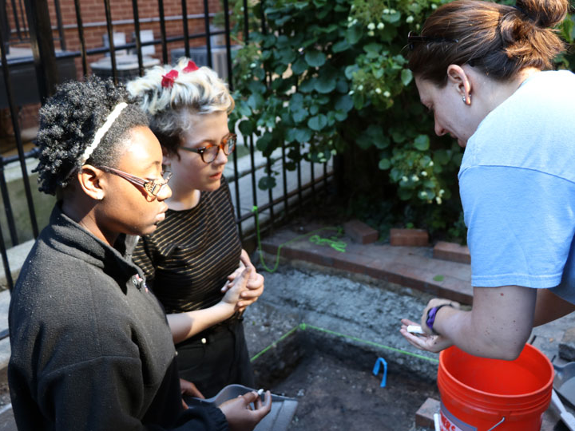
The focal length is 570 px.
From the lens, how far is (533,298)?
1308mm

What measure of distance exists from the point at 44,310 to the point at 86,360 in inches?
5.6

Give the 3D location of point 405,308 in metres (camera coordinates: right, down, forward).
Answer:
(0.73, 0.57, 3.49)

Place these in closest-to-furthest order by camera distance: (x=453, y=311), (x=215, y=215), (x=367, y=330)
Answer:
1. (x=453, y=311)
2. (x=215, y=215)
3. (x=367, y=330)

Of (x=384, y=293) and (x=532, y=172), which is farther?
(x=384, y=293)

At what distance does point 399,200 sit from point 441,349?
264cm

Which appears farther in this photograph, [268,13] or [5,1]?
[5,1]

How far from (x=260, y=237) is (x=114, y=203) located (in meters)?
2.80

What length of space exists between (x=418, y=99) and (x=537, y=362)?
219cm

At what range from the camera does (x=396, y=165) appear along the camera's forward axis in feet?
11.8

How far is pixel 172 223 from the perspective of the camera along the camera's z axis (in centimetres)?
198

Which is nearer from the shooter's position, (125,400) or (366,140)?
(125,400)

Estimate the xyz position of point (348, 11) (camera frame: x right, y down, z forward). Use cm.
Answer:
(38, -127, 353)

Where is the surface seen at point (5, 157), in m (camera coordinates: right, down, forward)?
(-2.43, -0.50, 4.94)

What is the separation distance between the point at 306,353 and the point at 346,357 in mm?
267

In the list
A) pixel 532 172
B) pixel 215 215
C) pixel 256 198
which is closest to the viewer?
pixel 532 172

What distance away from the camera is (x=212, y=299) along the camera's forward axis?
7.14 ft

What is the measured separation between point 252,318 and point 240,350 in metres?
1.11

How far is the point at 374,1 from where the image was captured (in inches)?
128

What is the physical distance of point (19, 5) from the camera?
7.39m

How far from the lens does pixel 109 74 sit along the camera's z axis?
22.0ft

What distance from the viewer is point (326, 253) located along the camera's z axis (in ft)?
12.7

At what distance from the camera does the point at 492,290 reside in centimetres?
130
